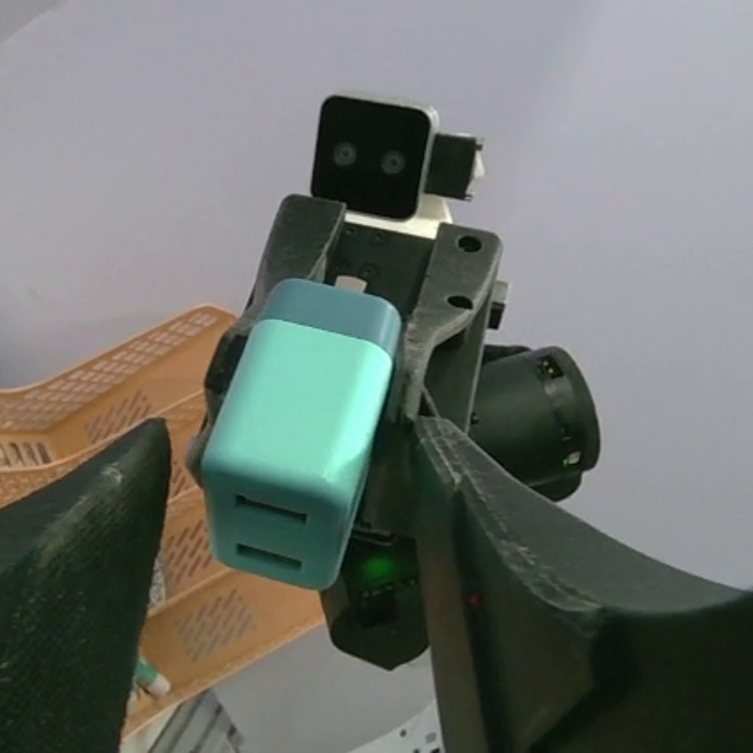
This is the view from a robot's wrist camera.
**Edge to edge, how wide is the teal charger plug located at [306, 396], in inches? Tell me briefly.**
The breadth of the teal charger plug located at [306, 396] is about 1.0 in.

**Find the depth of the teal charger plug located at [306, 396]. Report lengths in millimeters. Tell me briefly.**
The range from the camera to the teal charger plug located at [306, 396] is 133 mm.

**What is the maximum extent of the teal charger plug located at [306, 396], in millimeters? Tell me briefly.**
The longest visible dimension of the teal charger plug located at [306, 396] is 55 mm.

